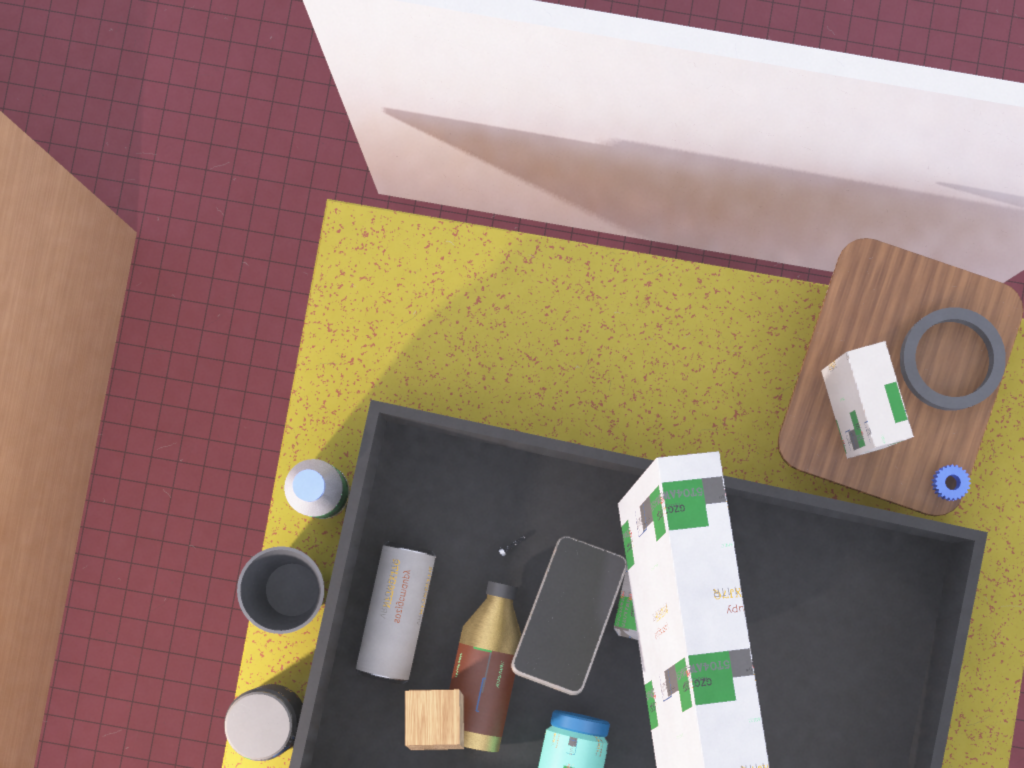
the bottle located at (317, 489) depth from viewpoint - 2.07m.
camera-to-cup located at (280, 590) distance - 2.20m.
the surface at (762, 685) distance from lens - 2.19m.
the box located at (866, 400) depth (from camera) - 1.97m.
the surface at (560, 579) depth (from camera) - 2.11m.
camera-to-surface at (784, 299) distance - 2.23m.
measured depth of the surface at (821, 460) - 2.14m.
